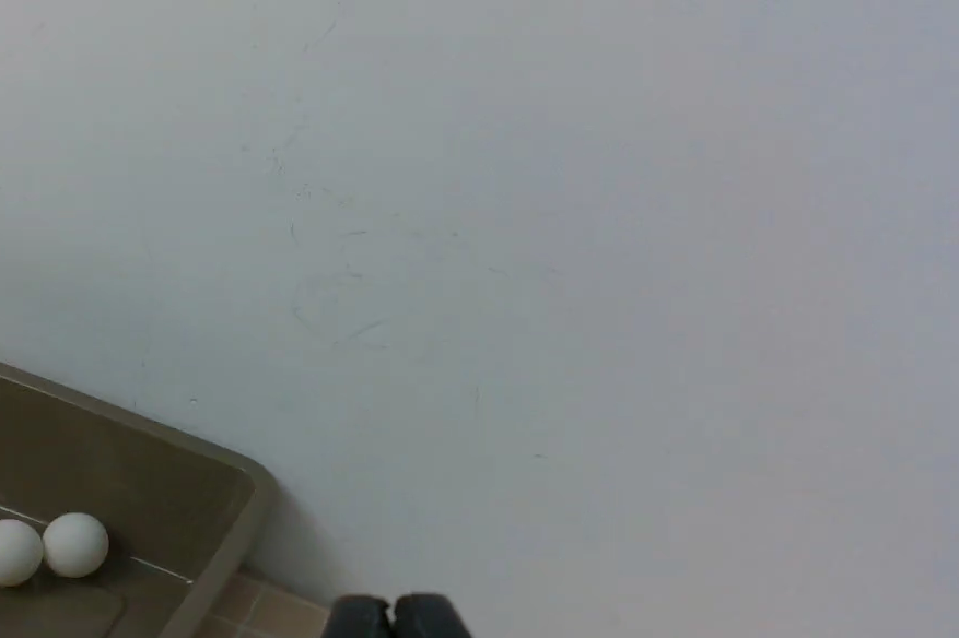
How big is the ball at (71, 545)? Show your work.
Physical size: about 3.9 cm
Endpoints: (43, 550), (108, 539)
Size in the image = sqrt((108 - 43)^2 + (550 - 539)^2) = 66 px
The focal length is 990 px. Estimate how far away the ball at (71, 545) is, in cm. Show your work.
Depth = focal length * physical size / size in the image = 990 * 3.9 / 66 = 58.5 cm
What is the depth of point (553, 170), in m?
0.49
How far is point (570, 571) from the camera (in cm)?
60.7
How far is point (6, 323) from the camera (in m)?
0.65
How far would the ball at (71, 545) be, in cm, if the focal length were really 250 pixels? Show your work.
Depth = focal length * physical size / size in the image = 250 * 3.9 / 66 = 14.8 cm
